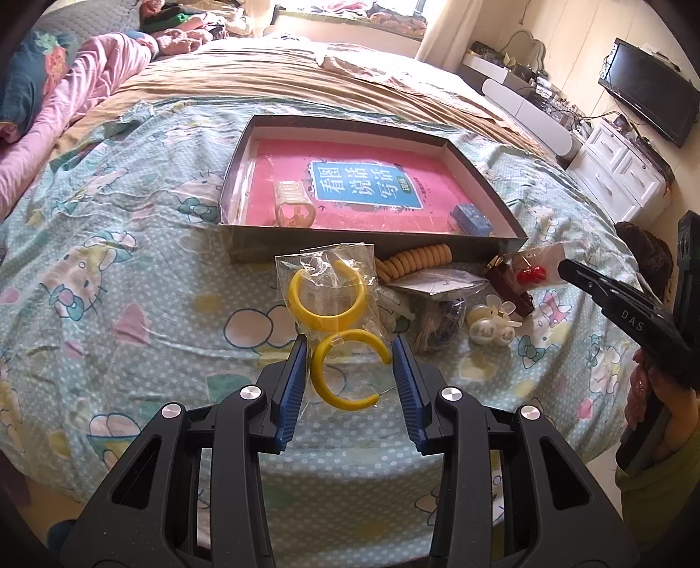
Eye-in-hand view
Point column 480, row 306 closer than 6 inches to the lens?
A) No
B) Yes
A)
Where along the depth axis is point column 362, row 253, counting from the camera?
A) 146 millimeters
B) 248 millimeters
A)
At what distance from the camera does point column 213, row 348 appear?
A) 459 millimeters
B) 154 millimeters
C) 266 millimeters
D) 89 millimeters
B)
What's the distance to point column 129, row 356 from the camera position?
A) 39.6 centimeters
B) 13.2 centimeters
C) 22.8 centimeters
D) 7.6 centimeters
B)
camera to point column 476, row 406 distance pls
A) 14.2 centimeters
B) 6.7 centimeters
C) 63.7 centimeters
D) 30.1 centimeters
B)
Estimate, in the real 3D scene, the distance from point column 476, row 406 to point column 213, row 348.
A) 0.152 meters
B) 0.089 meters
A)
